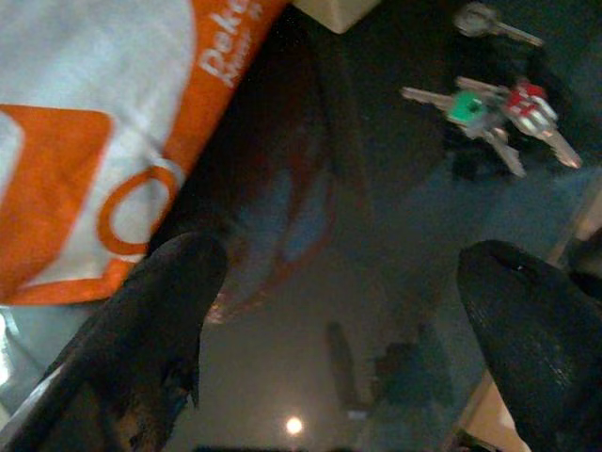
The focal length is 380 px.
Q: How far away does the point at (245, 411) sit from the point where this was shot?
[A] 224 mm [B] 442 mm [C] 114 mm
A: A
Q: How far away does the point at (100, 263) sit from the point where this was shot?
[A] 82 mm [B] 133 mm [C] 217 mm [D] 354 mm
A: C
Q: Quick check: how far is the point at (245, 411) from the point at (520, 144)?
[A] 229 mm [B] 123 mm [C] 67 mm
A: A
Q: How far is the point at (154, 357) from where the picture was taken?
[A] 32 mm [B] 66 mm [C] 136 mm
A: B
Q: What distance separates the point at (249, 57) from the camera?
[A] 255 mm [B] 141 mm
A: A
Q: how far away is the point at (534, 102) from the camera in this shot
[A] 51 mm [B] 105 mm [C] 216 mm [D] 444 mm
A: C
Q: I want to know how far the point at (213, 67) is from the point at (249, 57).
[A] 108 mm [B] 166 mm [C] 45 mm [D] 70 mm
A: C
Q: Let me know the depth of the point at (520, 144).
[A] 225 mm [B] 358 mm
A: A
